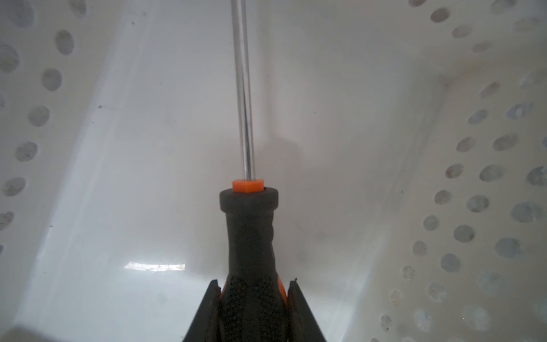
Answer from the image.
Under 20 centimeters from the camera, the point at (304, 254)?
yes
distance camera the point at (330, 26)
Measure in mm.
roughly 105 millimeters
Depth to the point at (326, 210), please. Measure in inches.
roughly 4.6 inches
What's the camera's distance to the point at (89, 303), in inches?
roughly 4.2 inches
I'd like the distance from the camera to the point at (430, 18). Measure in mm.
roughly 88 millimeters
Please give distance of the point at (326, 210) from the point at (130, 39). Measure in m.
roughly 0.136 meters
